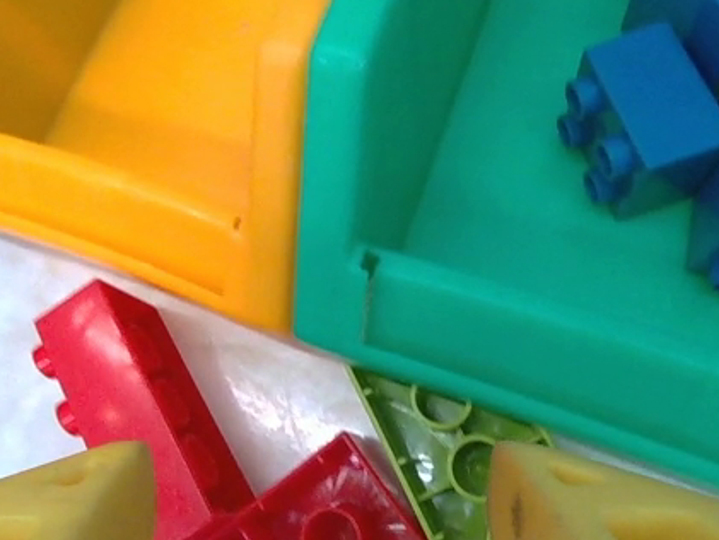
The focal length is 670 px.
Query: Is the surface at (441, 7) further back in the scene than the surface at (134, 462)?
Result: Yep
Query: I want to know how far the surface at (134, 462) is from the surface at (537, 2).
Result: 6.6in
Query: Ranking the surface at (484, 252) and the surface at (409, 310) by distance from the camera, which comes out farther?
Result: The surface at (484, 252)
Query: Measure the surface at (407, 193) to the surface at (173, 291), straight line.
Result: 2.4in
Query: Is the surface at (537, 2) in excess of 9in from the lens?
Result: Nope
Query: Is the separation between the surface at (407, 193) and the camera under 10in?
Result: Yep
